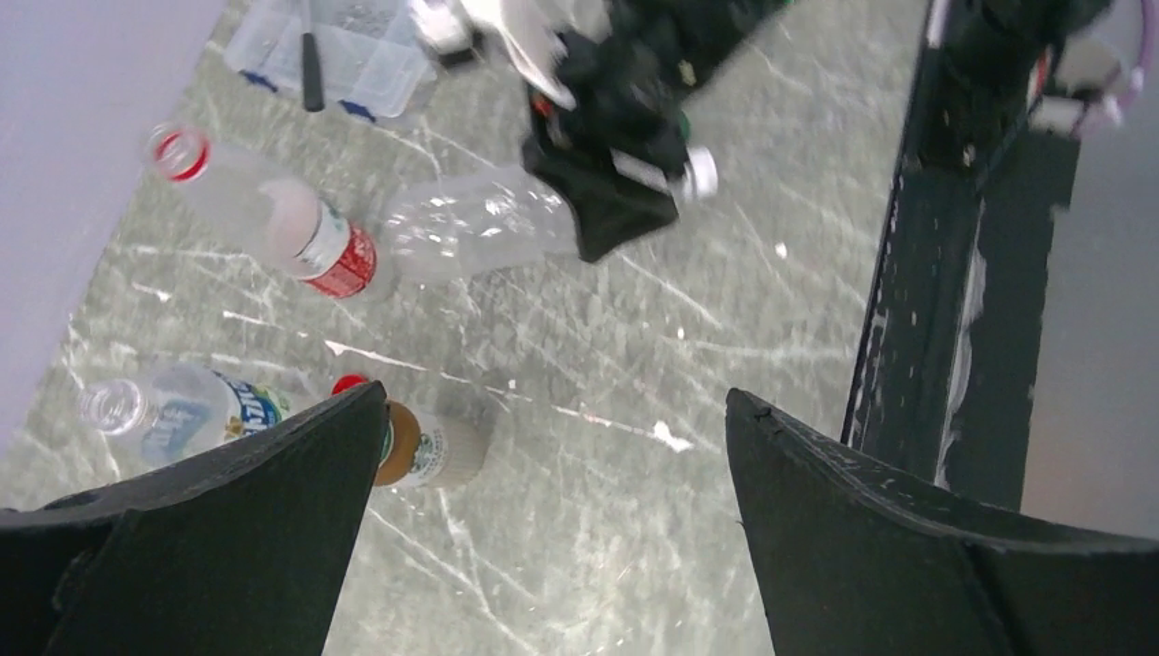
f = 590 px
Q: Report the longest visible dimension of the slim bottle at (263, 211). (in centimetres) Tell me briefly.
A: The real-world length of the slim bottle at (263, 211) comes to approximately 17.4 centimetres.
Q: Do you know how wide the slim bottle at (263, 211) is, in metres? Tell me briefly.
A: For the slim bottle at (263, 211), the width is 0.059 metres.
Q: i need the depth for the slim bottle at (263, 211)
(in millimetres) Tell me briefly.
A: In camera coordinates, the slim bottle at (263, 211) has a depth of 372 millimetres.
